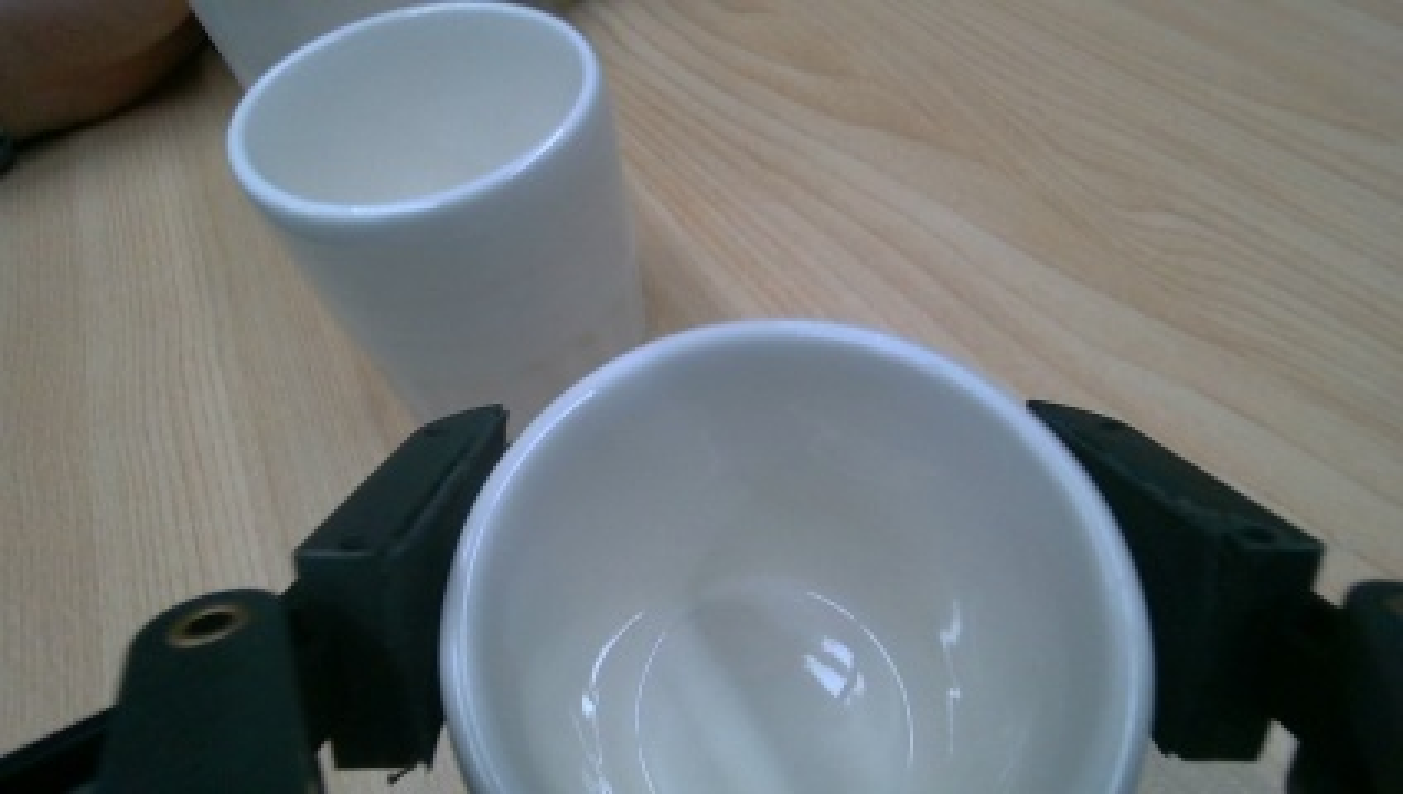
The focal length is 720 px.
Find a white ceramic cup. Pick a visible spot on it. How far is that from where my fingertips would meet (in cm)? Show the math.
Where the fingertips would meet: at (756, 452), depth ≈ 11.2 cm
White ceramic cup: at (425, 150), depth ≈ 14.6 cm
Forward = object depth - fingertip depth = 14.6 - 11.2 = 3.4 cm
Right of the fingertips ≈ -6.5 cm
Down from the fingertips ≈ -5.9 cm
Total distance = √(forward² + right² + down²) = √(3.4² + (-6.5)² + (-5.9)²) = 9.4 cm
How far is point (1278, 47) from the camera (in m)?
0.226
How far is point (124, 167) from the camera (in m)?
0.232
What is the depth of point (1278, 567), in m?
0.063
